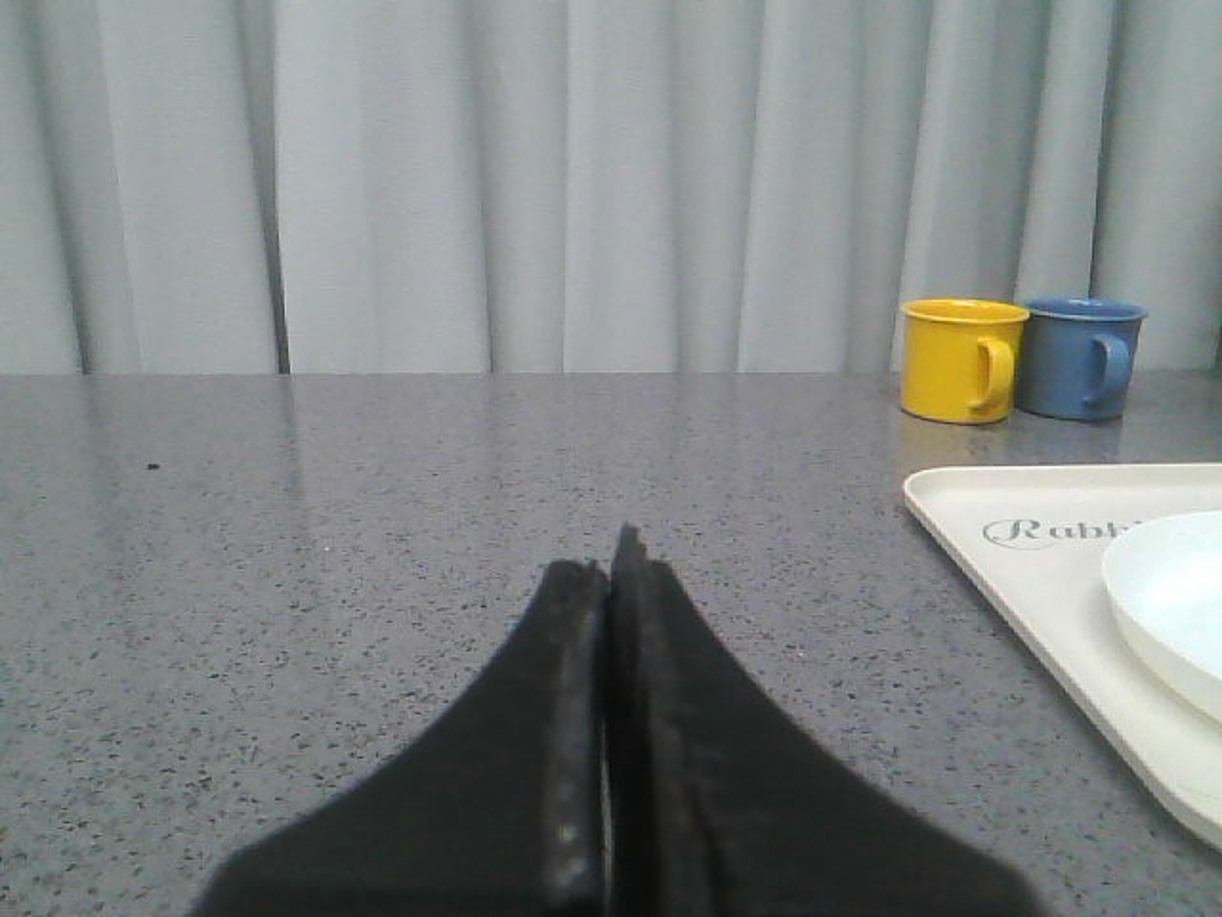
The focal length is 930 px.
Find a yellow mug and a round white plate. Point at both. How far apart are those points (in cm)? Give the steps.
Yellow mug: pixel (961, 342), depth ≈ 56.9 cm
Round white plate: pixel (1165, 564), depth ≈ 36.1 cm
Difference in the image plane ≈ 10.1 cm
Depth difference = 56.9 - 36.1 = 20.8 cm
Distance = √(difference in the image plane² + depth difference²) = √(10.1² + 20.8²) = 23.1 cm
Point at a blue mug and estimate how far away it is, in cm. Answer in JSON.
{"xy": [1079, 342], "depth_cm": 57.7}
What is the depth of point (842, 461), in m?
0.52
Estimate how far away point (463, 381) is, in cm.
70.2
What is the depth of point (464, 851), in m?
0.06
